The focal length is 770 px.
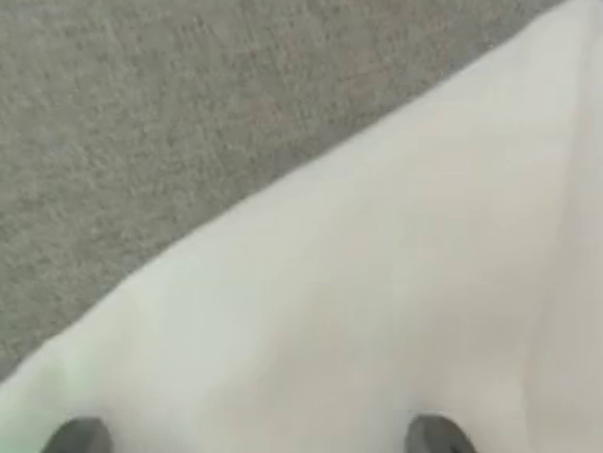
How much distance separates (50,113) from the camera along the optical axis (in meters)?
0.121

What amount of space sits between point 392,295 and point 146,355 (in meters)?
0.038

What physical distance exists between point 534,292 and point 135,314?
61mm

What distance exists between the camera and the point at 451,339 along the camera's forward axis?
0.388 ft

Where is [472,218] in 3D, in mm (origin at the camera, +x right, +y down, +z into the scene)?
(26, -1, 122)

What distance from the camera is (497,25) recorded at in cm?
13.5

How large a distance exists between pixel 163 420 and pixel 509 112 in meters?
0.072

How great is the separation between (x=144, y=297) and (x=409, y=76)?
0.056 m

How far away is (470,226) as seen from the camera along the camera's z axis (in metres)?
0.121

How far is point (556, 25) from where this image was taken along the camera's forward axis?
13.2 centimetres

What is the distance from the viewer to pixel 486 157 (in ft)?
0.408

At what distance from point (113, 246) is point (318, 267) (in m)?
0.031

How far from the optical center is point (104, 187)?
0.388 ft

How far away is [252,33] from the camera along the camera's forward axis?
0.423ft

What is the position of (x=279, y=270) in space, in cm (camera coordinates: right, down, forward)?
(-0.3, 0.7, 11.5)

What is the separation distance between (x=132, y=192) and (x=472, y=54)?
60 millimetres

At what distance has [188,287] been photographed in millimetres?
113

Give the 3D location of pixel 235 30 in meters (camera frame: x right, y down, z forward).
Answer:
(-0.011, -0.031, 0.129)
